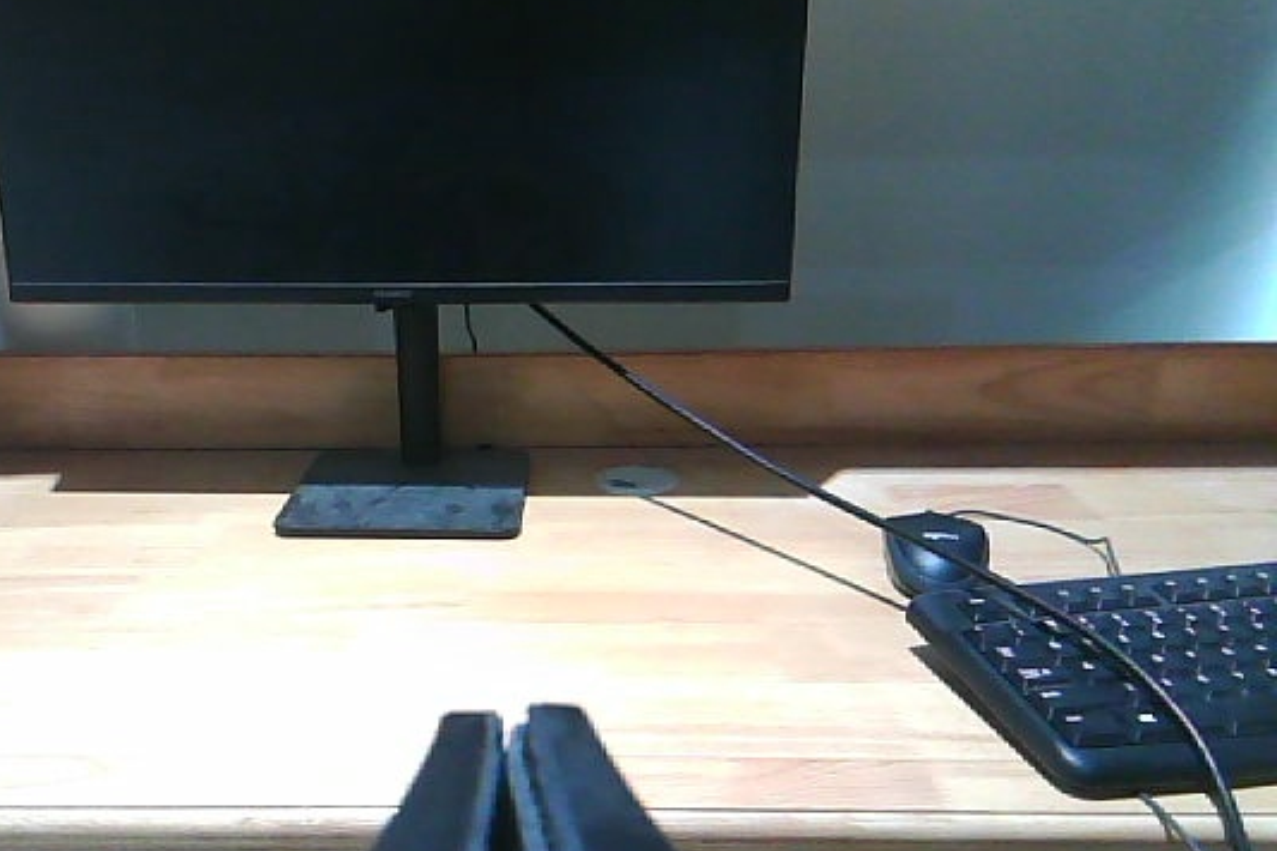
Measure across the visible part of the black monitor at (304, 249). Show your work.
Physical span ≈ 52.9 cm
Edge pixels: (5, 249), (791, 249)
Span in pixels = 791 - 5 = 786 px
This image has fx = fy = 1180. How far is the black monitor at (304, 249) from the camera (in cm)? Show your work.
Distance from the camera = focal length × physical span / span in pixels = 1180 × 52.9 / 786 = 79.4 cm
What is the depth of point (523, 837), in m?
0.093
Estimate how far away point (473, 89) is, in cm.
77.4
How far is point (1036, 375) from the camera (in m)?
0.984
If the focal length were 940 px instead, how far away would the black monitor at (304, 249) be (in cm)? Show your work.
Distance from the camera = focal length × physical span / span in pixels = 940 × 52.9 / 786 = 63.3 cm
